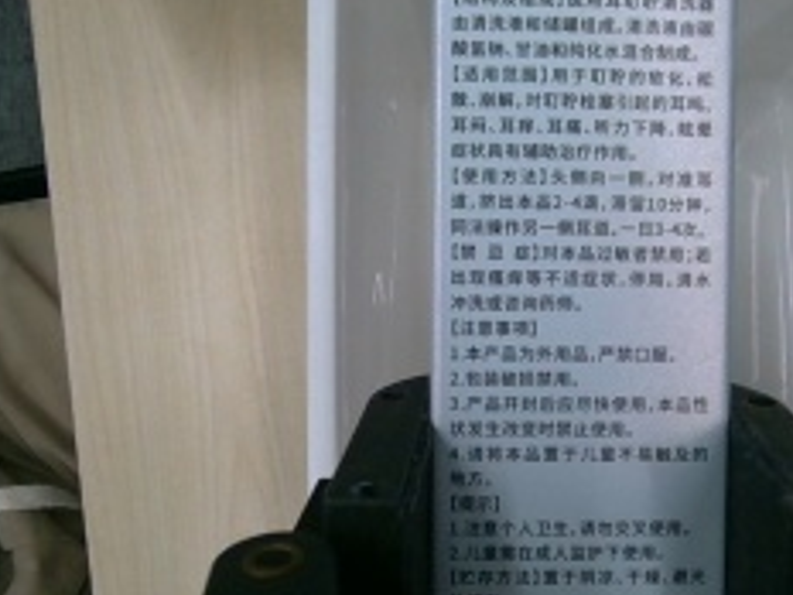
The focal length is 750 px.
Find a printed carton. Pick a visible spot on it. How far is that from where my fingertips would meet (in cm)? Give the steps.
Where the fingertips would meet: pixel (553, 422), depth ≈ 11.2 cm
Printed carton: pixel (575, 227), depth ≈ 9.3 cm
Ahead = object depth - fingertip depth = 9.3 - 11.2 = -1.9 cm
Right of the fingertips ≈ 0.1 cm
Down from the fingertips ≈ -2.5 cm
Distance = √(ahead² + right² + down²) = √((-1.9)² + 0.1² + (-2.5)²) = 3.1 cm
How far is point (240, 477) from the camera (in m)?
0.308
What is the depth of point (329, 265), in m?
0.180
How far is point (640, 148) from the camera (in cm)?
9.3
